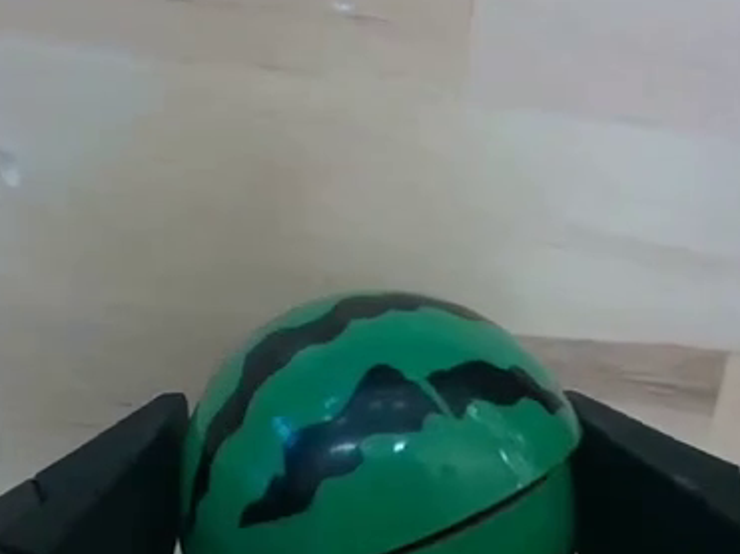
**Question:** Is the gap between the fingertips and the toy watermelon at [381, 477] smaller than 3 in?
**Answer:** yes

